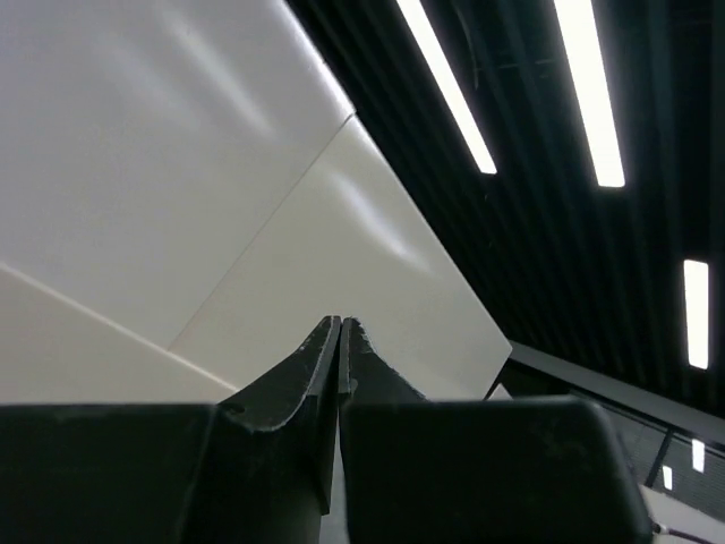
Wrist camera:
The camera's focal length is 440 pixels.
Operator: What's the camera depth reading for the surface at (440, 356), in m?
Robot: 1.45 meters
Operator: What depth would a depth sensor at the camera report for the surface at (644, 330), in m?
Robot: 3.40 meters
Operator: For this image, determine the depth of the surface at (645, 23). Answer in m.
Robot: 1.91 meters
Operator: What is the depth value of the surface at (339, 299), in m?
Robot: 1.10 meters
Operator: What distance separates the surface at (265, 363) from the camera, in m?
Robot: 0.99 meters
Operator: Is the surface at (605, 107) more distant from the camera than 4 meters? Return a boolean.
Robot: false
